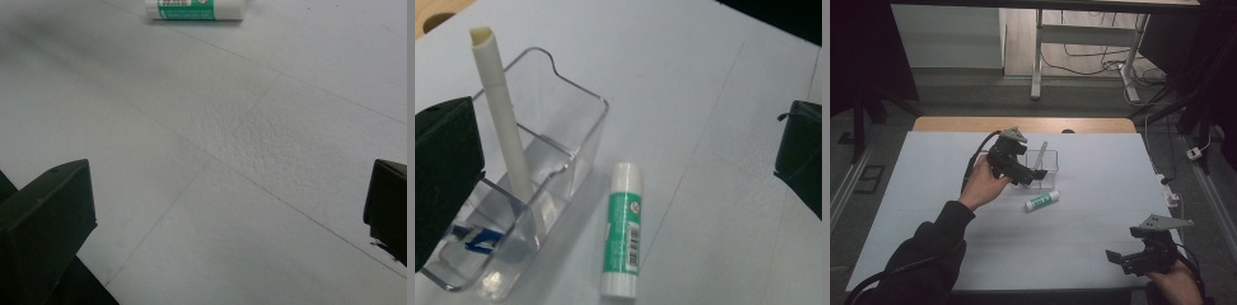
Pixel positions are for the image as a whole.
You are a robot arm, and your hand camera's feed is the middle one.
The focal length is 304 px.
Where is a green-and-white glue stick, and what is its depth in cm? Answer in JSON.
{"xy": [624, 233], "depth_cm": 21.3}
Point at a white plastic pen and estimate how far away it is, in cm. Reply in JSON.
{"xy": [501, 120], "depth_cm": 17.0}
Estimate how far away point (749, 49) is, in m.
0.385
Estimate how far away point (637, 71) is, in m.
0.334
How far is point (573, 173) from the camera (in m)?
0.197
